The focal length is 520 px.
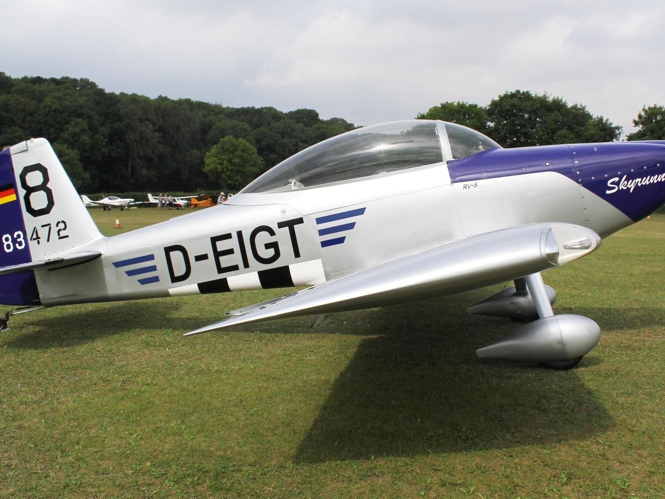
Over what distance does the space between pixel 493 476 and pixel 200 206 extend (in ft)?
169

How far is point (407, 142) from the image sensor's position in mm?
4487

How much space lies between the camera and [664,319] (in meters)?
5.86

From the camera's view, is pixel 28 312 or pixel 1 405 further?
pixel 28 312

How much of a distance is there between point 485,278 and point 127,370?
3374 millimetres

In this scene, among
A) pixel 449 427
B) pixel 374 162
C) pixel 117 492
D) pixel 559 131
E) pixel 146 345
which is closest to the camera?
pixel 117 492

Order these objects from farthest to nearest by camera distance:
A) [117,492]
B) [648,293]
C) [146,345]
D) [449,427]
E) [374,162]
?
[648,293], [146,345], [374,162], [449,427], [117,492]

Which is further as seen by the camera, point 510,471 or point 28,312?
point 28,312

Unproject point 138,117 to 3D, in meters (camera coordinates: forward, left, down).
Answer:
(79.62, 29.76, -20.26)

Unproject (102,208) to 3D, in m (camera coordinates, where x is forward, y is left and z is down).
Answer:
(48.94, 21.85, -3.90)

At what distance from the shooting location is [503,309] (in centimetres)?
582

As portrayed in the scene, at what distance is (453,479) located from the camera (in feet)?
9.35

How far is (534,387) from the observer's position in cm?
401

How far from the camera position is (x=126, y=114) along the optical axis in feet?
260

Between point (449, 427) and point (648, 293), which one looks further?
point (648, 293)

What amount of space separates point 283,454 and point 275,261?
188 cm

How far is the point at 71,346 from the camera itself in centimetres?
533

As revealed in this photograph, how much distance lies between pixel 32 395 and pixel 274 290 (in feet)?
15.8

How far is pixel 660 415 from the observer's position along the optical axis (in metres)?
3.50

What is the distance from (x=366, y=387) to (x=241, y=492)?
1.55 metres

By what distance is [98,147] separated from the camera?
75744mm

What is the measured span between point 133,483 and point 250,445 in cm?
73

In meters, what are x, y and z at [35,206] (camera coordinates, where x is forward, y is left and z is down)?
(5.57, 3.20, -0.47)
